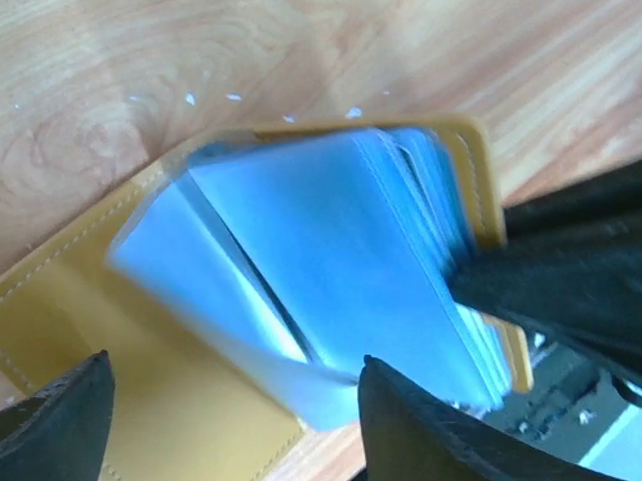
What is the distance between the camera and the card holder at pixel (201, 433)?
18.8 cm

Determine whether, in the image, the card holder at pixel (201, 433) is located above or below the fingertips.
below

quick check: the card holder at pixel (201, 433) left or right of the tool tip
left

